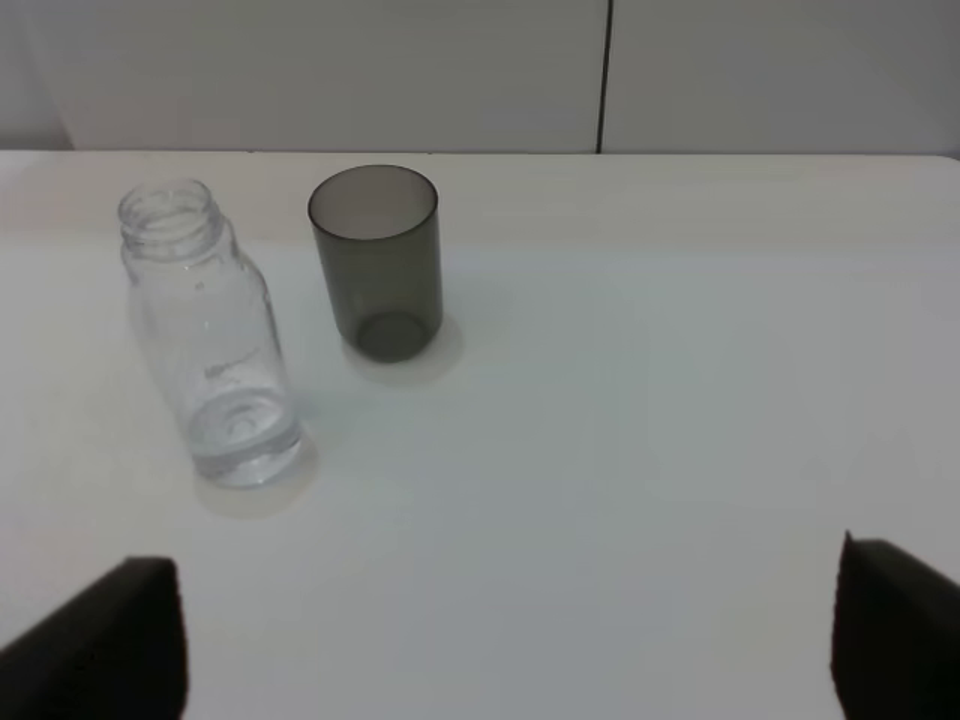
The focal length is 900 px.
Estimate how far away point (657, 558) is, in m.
0.43
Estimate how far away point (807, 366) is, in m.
0.52
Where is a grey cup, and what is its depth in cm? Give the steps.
Location: (371, 213)
Edges: (371, 165), (379, 360)
Size in pixels = sqrt((379 - 371)^2 + (360 - 165)^2) = 195 px
Physical size: about 11.1 cm
Distance from the camera = focal length * physical size / size in pixels = 900 * 11.1 / 195 = 51.2 cm
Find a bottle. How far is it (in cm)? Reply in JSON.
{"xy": [201, 314], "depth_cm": 38.5}
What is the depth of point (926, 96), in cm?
66.2
